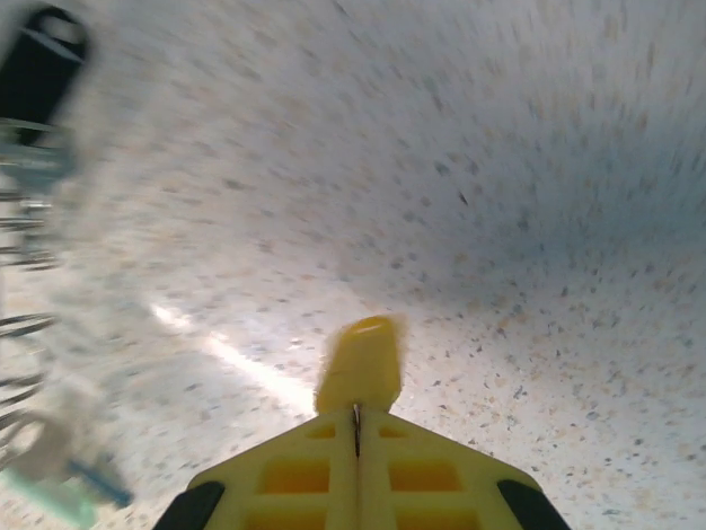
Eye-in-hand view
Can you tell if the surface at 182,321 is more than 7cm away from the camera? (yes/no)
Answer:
yes
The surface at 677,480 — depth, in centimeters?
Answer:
roughly 14.8cm
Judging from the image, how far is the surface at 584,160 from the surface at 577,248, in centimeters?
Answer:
roughly 2.8cm
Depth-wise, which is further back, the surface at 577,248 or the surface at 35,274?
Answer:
the surface at 35,274
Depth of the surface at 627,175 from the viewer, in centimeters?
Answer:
roughly 13.7cm
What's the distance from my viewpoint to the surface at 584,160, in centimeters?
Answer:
roughly 13.8cm
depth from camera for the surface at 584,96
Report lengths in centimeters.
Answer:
roughly 13.6cm
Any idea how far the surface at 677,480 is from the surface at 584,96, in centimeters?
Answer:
roughly 13.2cm
